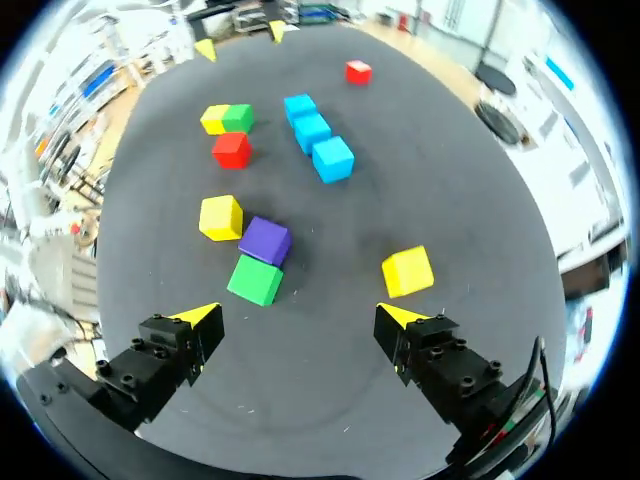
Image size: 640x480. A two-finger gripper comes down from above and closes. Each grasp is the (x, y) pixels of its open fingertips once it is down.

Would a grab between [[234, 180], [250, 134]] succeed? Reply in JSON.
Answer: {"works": true}

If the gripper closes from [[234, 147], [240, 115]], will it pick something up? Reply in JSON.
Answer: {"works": false, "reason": "finger_hits_object"}

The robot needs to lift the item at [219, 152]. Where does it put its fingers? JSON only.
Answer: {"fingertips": [[212, 163], [259, 147]]}

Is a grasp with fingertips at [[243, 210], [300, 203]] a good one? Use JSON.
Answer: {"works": false, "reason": "misses"}

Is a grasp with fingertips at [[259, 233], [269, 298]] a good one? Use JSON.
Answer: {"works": false, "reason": "too_narrow"}

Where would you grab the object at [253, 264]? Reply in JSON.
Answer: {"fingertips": [[234, 256], [296, 273]]}

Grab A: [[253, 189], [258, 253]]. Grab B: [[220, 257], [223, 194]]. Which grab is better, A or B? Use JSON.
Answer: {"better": "B", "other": "slips"}

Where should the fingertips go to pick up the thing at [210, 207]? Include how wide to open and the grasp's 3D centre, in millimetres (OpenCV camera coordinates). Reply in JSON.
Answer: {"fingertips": [[199, 251], [250, 193]], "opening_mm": 75, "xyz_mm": [-76, -10, 188]}

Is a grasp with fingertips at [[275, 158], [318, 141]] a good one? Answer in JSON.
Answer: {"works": false, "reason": "misses"}

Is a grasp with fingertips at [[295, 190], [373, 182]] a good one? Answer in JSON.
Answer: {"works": false, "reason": "slips"}

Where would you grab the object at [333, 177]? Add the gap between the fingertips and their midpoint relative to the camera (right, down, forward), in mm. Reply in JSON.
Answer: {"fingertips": [[294, 170], [368, 164]], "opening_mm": 76, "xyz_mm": [26, -66, 204]}

